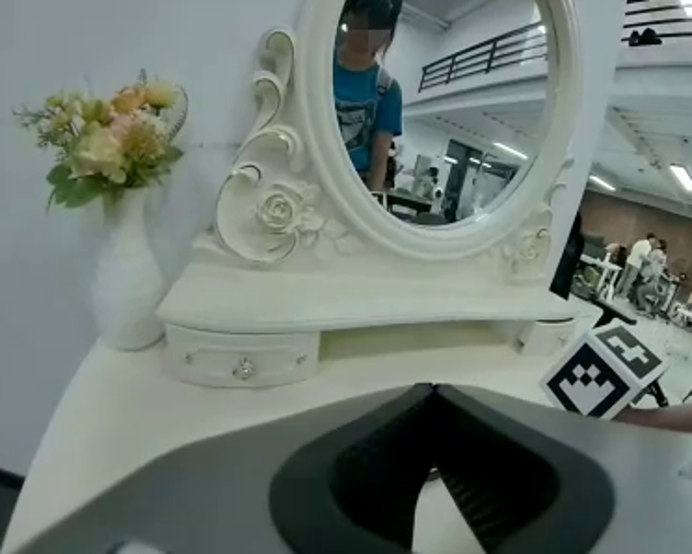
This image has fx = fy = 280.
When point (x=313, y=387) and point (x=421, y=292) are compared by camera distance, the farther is point (x=421, y=292).
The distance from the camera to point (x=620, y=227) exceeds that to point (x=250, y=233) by 258.8 cm.
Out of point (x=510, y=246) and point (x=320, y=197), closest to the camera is point (x=320, y=197).
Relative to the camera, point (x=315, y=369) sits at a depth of 37.0 cm.
